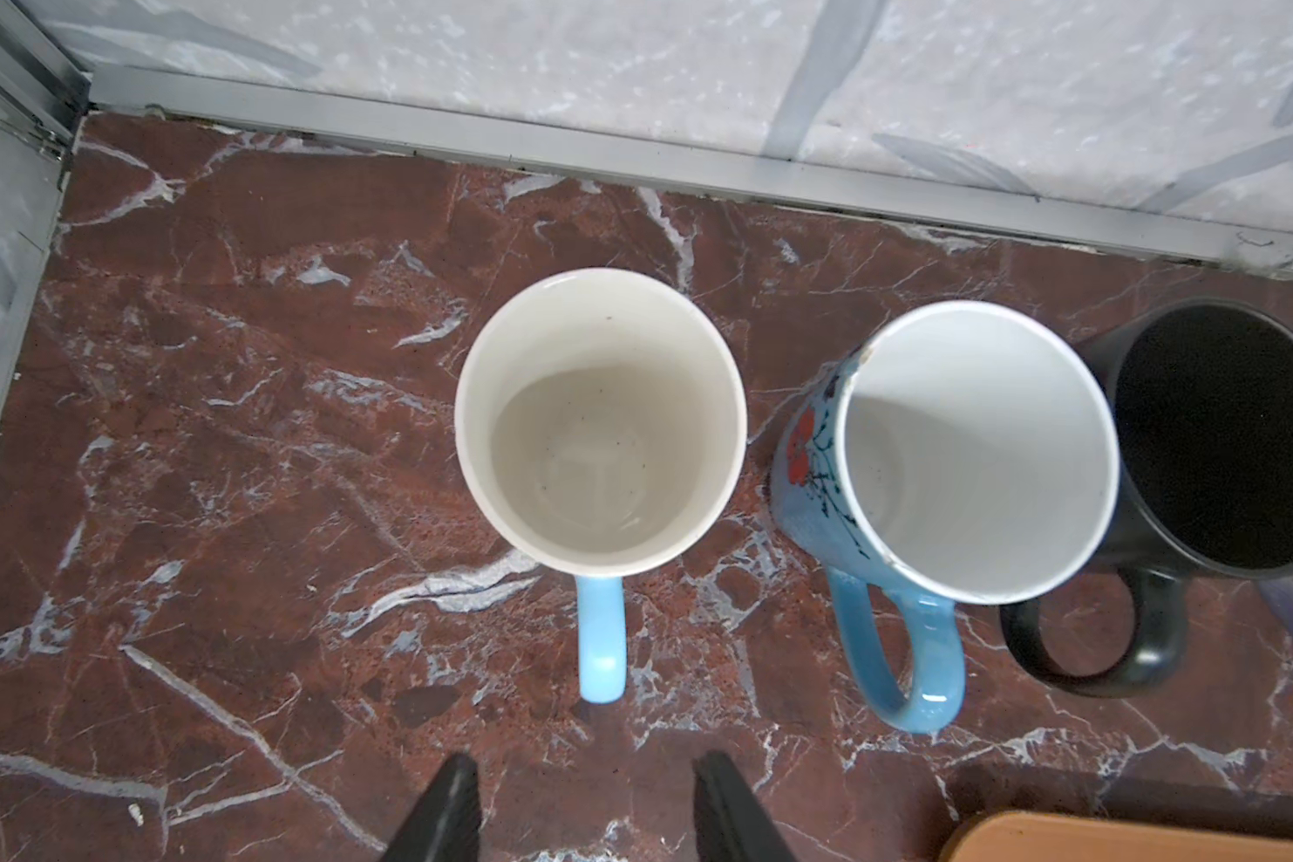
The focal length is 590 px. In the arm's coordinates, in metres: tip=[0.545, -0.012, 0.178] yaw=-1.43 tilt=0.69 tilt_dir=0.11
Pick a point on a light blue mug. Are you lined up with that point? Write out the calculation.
Light blue mug: pixel (949, 456)
Spot straight below the gripper: (572, 667)
Offset right in the picture ≈ 0.140 m
Offset up in the picture ≈ 0.074 m
Picture right, in the arm's axes = (cos(yaw), sin(yaw)) = (cos(-1.43), sin(-1.43)) = (0.140, -0.990)
Picture up, in the arm's axes = (-sin(yaw), cos(yaw)) = (0.990, 0.140)
Move = offset right · picture right + offset up · picture up = 0.140 · (0.140, -0.990) + 0.074 · (0.990, 0.140) = (0.093, -0.128) m
Goal = tip + move = (0.545, -0.012) + (0.093, -0.128) = (0.638, -0.140) m
Length of the move = √(0.093² + (-0.128)²) = 0.158 m
Lined up (within 0.02 m)? 0.158 ≥ 0.02, so no
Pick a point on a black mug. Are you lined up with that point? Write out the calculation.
Black mug: pixel (1233, 420)
Spot straight below the gripper: (572, 667)
Offset right in the picture ≈ 0.227 m
Offset up in the picture ≈ 0.081 m
Picture right, in the arm's axes = (cos(yaw), sin(yaw)) = (cos(-1.43), sin(-1.43)) = (0.140, -0.990)
Picture up, in the arm's axes = (-sin(yaw), cos(yaw)) = (0.990, 0.140)
Move = offset right · picture right + offset up · picture up = 0.227 · (0.140, -0.990) + 0.081 · (0.990, 0.140) = (0.112, -0.213) m
Goal = tip + move = (0.545, -0.012) + (0.112, -0.213) = (0.657, -0.225) m
Length of the move = √(0.112² + (-0.213)²) = 0.241 m
Lined up (within 0.02 m)? 0.241 ≥ 0.02, so no
